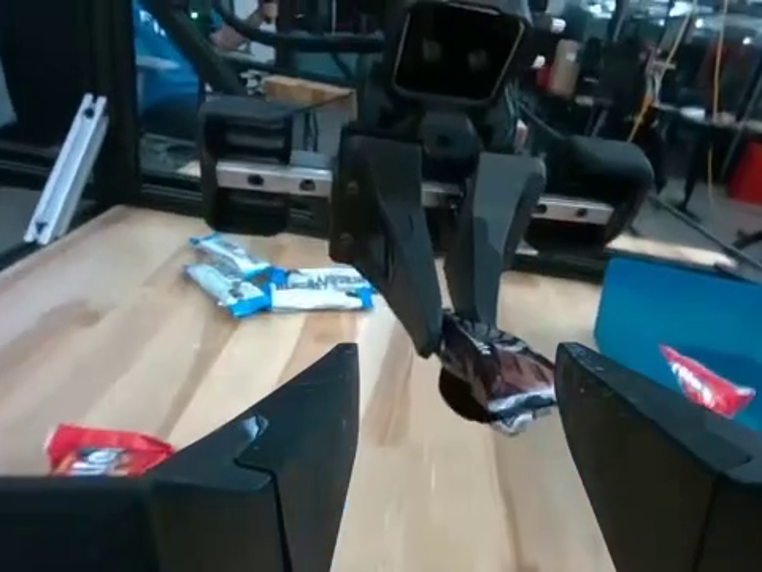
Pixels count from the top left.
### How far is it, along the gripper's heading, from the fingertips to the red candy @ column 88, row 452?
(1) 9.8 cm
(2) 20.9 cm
1

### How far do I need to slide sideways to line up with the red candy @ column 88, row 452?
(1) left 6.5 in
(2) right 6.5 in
1

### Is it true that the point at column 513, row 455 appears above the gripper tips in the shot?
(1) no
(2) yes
1

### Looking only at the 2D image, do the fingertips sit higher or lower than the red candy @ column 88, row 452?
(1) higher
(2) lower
1

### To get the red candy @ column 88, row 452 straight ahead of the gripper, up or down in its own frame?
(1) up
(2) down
2

